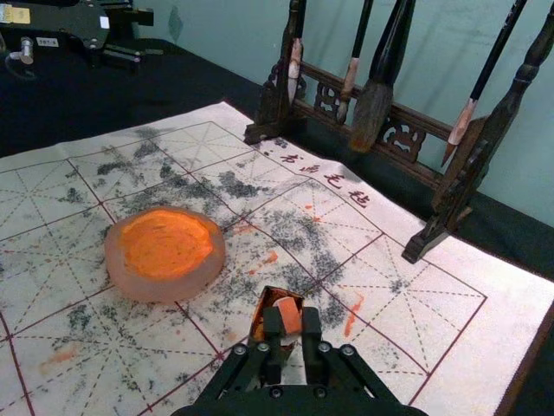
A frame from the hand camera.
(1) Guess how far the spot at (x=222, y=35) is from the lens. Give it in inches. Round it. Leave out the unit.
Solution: 26
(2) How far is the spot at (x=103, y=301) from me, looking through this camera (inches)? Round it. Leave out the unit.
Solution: 10
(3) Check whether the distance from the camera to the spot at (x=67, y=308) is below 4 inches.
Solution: No
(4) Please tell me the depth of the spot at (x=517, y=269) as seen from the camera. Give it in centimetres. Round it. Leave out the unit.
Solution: 30
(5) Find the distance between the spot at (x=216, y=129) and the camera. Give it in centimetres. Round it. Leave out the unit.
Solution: 48
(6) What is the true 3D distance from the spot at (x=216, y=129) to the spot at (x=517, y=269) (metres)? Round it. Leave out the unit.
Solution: 0.38
